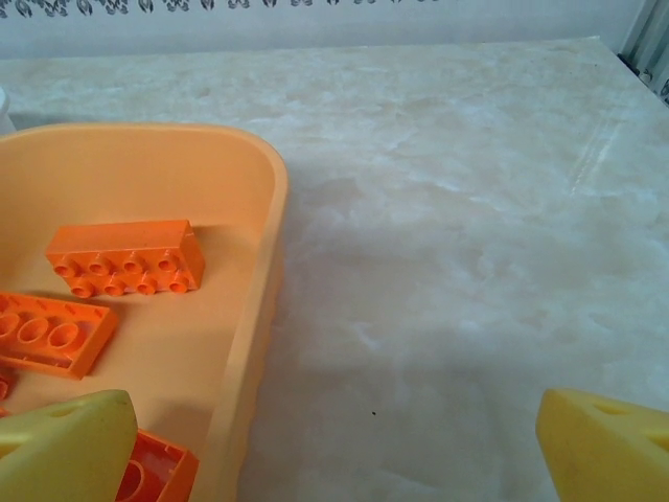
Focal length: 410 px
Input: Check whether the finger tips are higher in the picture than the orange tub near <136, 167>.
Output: No.
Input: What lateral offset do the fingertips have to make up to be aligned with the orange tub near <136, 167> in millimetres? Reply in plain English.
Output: Should be 102 millimeters to the left.
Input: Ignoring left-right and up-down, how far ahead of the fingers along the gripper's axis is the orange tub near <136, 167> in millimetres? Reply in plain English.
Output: 140 millimeters.
